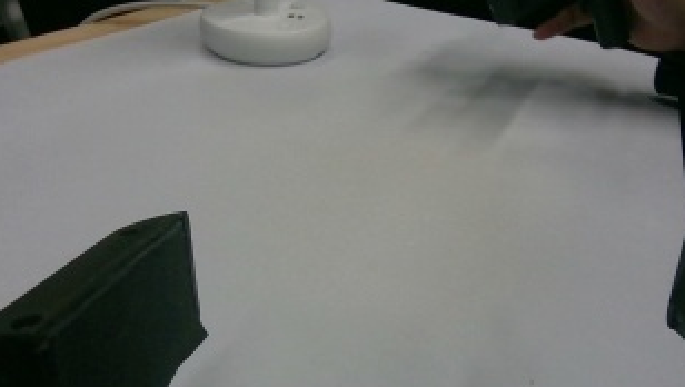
Determine whether the spot at x=568, y=196 is positioned at a distance of less than 6 in from the camera. (yes/no) No
If I'm looking through this camera, how far away is the spot at x=243, y=147? 12.4 in
Let me check the distance from the spot at x=661, y=325 to the spot at x=156, y=321. 8.4 in
Is the spot at x=161, y=30 nearer than 10 in to the camera or not? (yes/no) No
Compare the depth of the spot at x=156, y=321 and the spot at x=325, y=147; which is closer to the camera? The spot at x=156, y=321
I need to know if the spot at x=661, y=325 is closer than 4 in to the camera. (yes/no) No
Along the viewing direction, how far away is the spot at x=299, y=285? 8.5 in
Find the distance between the spot at x=299, y=285 and the spot at x=161, y=30. 15.3 in
